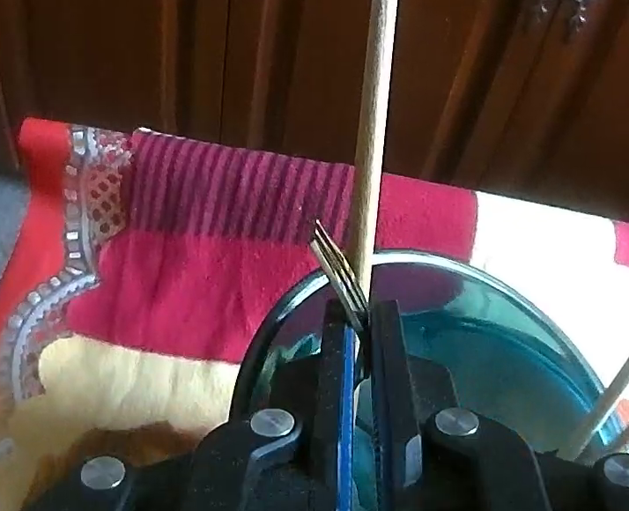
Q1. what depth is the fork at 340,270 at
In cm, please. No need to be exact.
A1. 13 cm

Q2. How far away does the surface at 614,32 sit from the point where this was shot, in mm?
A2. 565 mm

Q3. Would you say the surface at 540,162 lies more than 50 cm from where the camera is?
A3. Yes

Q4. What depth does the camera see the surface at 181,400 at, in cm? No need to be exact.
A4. 26 cm

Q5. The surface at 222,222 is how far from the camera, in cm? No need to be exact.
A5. 30 cm

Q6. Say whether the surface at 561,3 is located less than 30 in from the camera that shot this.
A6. Yes

